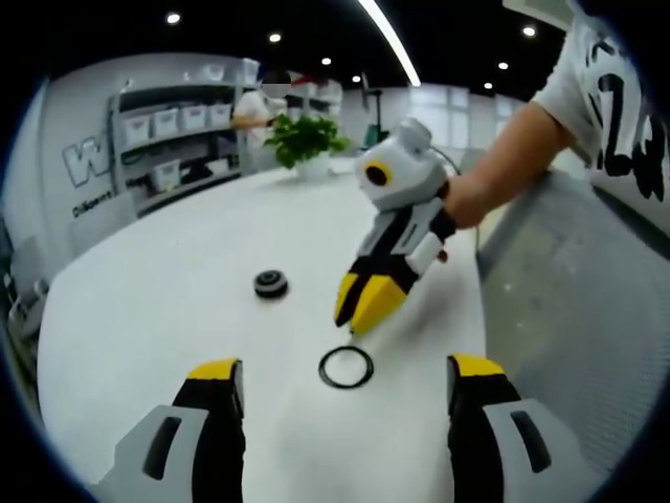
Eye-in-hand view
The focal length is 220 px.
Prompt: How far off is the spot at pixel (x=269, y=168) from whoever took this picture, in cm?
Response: 140.6cm.

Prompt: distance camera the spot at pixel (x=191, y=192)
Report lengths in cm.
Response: 205.5cm.

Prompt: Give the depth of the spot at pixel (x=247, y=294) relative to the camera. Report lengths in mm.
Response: 263mm.

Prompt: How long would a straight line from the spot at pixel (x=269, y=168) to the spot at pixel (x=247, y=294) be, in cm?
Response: 138.1cm.

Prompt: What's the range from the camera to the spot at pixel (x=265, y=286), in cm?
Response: 25.0cm.

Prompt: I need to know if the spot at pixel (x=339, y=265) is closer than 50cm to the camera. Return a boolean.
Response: True

